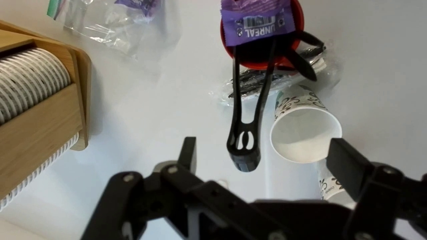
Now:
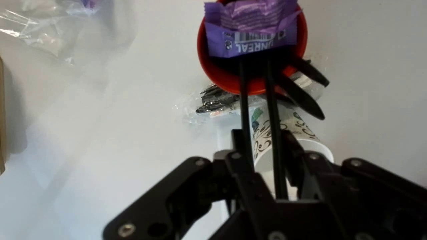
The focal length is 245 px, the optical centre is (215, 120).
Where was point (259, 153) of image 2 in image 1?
[274, 122]
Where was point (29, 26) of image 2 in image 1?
[109, 34]
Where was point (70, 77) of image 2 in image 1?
[134, 71]
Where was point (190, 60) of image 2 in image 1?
[222, 52]
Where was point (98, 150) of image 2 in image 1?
[153, 131]
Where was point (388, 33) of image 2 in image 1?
[398, 16]
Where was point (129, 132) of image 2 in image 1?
[176, 116]
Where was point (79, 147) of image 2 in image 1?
[139, 128]
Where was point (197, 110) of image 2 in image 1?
[228, 94]
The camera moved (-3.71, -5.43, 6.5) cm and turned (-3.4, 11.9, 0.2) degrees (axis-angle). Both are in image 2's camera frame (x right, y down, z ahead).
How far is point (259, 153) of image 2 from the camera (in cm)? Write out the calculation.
Match in image 1: (274, 122)
Lens distortion: small
With the camera's turn undone = (274, 122) rotated by (3.4, -11.9, -0.2) degrees = (222, 107)
Shift in y = 107 - 153 = -46 px
Pixels from centre = 107 - 120 = -13 px
Depth = (focal length * move down - pixels from centre * move ahead) / shift = (245 * (-5.43) - (-13) * 6.5) / (-46) = (-1330.35 - (-84.5)) / (-46) = -1245.85 / (-46) = 27.1 cm
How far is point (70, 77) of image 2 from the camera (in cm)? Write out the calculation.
Match in image 1: (134, 71)
Lens distortion: small
With the camera's turn undone = (134, 71) rotated by (3.4, -11.9, -0.2) degrees = (70, 50)
Shift in y = 50 - 77 = -27 px
Pixels from centre = 50 - 120 = -70 px
Depth = (focal length * move down - pixels from centre * move ahead) / shift = (245 * (-5.43) - (-70) * 6.5) / (-27) = (-1330.35 - (-455)) / (-27) = -875.35 / (-27) = 32.4 cm
